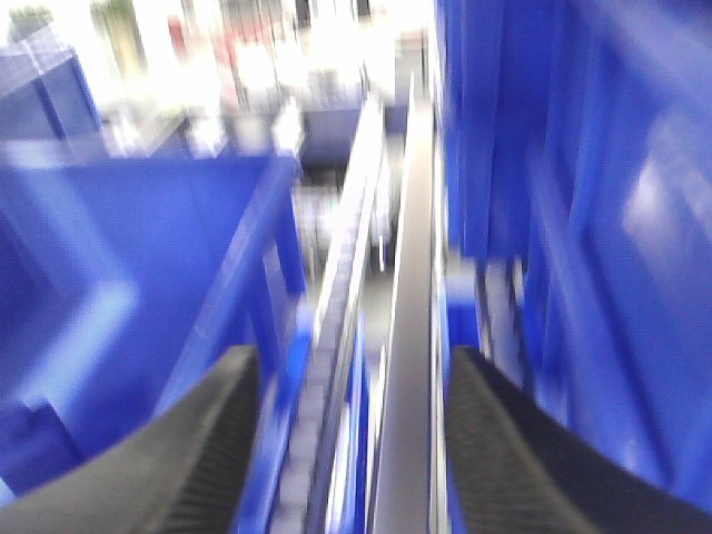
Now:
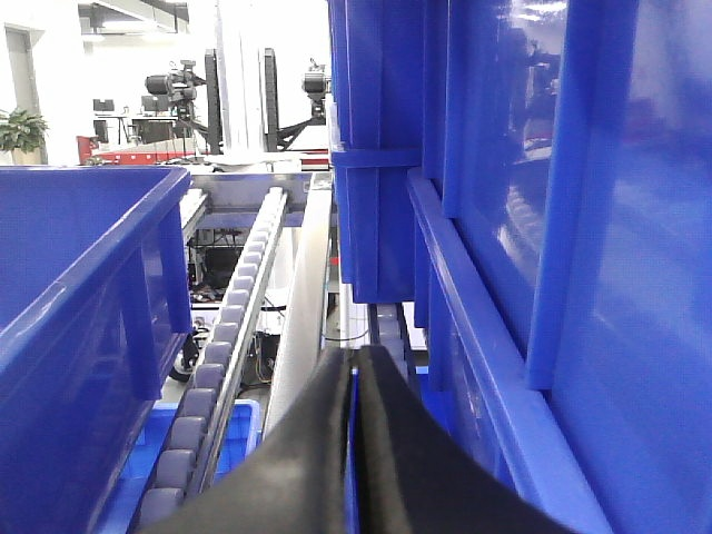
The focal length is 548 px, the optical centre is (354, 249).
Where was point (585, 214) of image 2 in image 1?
out of view
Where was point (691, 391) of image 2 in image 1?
out of view
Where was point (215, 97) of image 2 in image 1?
out of view
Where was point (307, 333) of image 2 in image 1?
[417, 307]
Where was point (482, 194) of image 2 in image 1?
[622, 242]
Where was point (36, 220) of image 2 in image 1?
[158, 201]
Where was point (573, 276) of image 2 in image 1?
out of view
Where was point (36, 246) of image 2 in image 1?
[161, 223]
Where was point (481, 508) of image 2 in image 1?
on the gripper
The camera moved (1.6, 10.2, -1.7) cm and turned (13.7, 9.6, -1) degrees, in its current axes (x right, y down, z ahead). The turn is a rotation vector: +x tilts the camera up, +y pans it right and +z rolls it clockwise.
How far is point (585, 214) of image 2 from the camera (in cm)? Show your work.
In image 1: out of view, so can't triangulate
Depth by eye ≈ 17.8 cm
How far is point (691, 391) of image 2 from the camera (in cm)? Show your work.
In image 1: out of view, so can't triangulate
Depth by eye ≈ 12.6 cm
